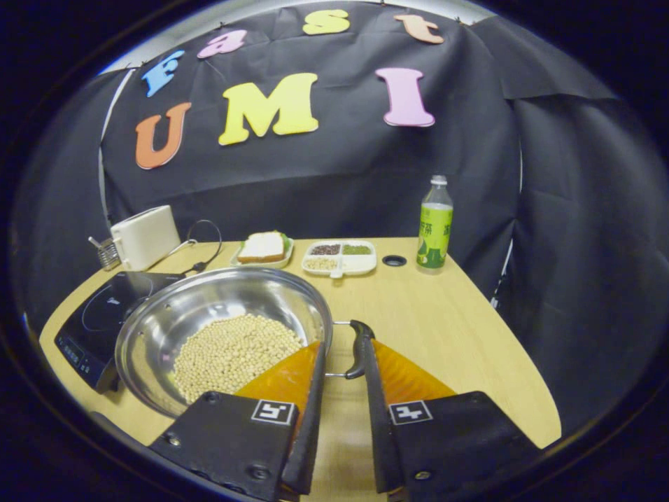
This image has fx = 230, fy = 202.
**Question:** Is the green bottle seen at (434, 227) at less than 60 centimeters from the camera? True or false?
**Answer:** true

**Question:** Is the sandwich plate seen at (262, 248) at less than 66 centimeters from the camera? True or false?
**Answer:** true

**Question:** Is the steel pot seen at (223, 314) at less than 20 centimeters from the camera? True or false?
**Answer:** false

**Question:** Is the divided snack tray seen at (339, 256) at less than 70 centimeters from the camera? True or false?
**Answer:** true

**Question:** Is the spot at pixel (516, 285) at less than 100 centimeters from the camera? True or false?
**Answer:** true

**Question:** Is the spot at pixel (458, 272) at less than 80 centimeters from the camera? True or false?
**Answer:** true

